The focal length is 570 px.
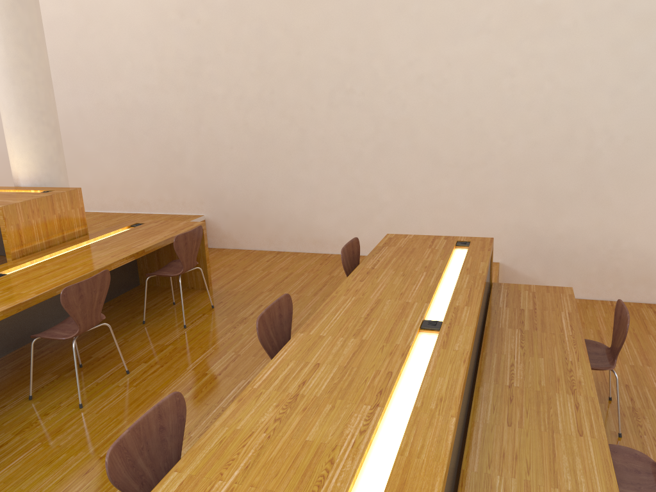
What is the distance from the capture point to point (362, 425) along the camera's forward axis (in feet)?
5.95

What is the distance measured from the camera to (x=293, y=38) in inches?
216

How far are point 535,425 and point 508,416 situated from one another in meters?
0.11

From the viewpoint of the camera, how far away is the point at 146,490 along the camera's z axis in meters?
1.73

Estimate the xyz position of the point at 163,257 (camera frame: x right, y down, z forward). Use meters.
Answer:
(-1.47, 0.11, 5.06)

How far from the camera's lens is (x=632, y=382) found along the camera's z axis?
3768mm

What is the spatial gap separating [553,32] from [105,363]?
14.2 feet

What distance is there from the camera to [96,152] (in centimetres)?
655

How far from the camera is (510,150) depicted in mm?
5114

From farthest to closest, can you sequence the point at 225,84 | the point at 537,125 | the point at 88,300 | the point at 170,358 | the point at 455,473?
the point at 225,84
the point at 537,125
the point at 170,358
the point at 88,300
the point at 455,473

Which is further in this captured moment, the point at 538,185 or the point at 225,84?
the point at 225,84

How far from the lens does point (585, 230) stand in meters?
5.09

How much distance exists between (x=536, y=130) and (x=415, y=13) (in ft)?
4.91

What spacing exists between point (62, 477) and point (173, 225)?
2545 mm

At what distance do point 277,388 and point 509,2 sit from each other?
13.6ft

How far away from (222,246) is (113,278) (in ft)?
5.37

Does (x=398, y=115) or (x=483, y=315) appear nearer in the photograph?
(x=483, y=315)

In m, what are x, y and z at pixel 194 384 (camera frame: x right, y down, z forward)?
(-0.79, 0.82, 3.36)

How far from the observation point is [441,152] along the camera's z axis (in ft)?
17.4

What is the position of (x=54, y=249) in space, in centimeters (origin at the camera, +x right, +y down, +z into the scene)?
(-202, 3, 418)

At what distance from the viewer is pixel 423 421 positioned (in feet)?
5.97

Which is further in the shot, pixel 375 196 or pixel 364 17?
pixel 375 196

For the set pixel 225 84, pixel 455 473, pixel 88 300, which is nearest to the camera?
pixel 455 473
